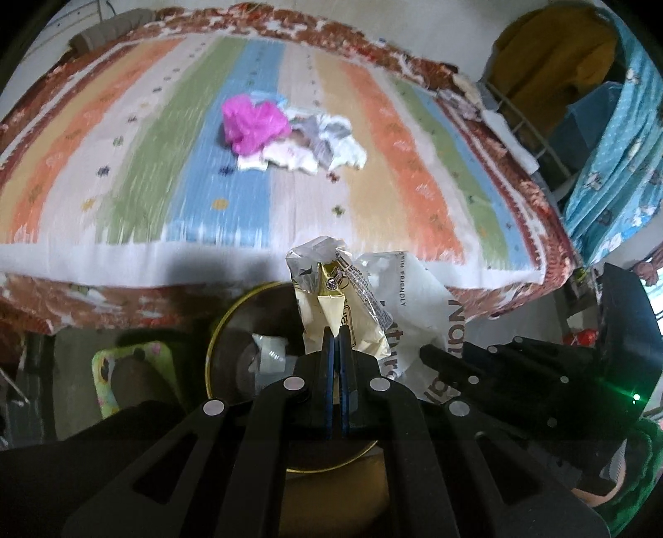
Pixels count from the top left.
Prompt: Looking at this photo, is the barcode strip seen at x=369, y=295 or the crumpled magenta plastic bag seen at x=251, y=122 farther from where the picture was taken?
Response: the crumpled magenta plastic bag

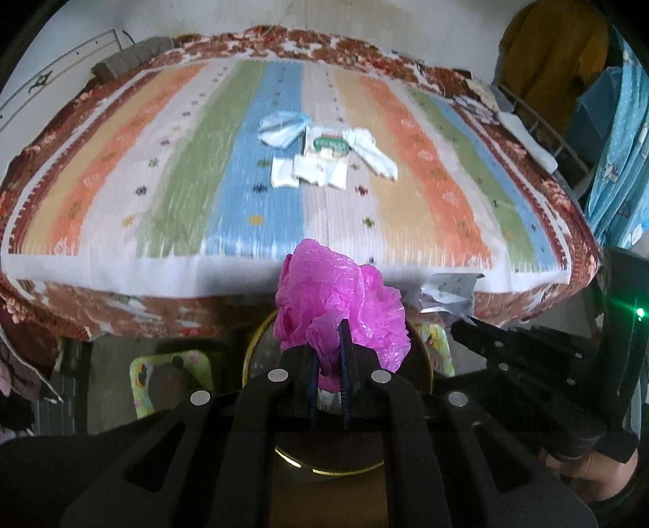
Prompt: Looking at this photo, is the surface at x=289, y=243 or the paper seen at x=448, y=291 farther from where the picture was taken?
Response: the surface at x=289, y=243

